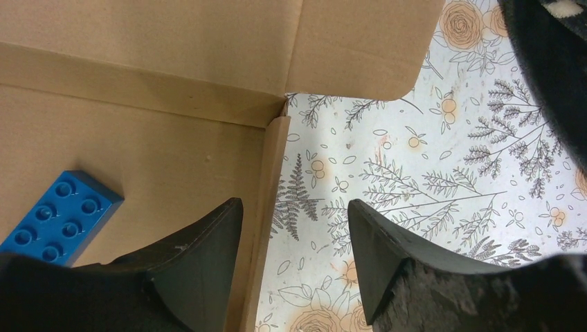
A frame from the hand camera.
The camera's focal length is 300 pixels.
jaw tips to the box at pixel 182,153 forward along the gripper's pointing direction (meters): 0.053
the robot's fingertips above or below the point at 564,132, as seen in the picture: below
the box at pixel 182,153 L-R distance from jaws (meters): 0.075 to the left
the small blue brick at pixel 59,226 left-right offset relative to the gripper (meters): 0.132 to the left
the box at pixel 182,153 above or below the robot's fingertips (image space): above
